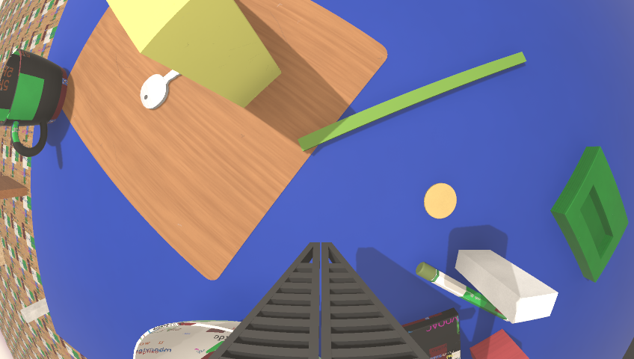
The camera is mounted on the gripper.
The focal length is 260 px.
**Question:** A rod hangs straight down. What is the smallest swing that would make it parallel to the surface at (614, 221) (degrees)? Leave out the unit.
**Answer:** 90

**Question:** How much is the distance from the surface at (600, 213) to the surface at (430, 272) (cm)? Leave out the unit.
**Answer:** 19

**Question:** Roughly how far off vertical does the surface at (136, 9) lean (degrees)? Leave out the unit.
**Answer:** 90

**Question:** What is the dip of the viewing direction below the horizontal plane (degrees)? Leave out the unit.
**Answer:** 84

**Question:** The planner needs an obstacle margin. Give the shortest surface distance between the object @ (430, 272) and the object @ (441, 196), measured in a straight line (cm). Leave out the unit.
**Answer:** 3

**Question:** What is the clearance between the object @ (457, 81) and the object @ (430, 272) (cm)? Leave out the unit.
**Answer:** 10

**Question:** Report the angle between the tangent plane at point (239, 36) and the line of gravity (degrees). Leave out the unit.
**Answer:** 0

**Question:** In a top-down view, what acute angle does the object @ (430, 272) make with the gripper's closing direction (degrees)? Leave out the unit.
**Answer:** 31

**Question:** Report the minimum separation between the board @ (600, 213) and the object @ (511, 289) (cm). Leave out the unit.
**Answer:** 7

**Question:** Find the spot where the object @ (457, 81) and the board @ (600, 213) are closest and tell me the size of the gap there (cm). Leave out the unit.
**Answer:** 10

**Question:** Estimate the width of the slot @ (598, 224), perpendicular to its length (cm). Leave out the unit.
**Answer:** 3

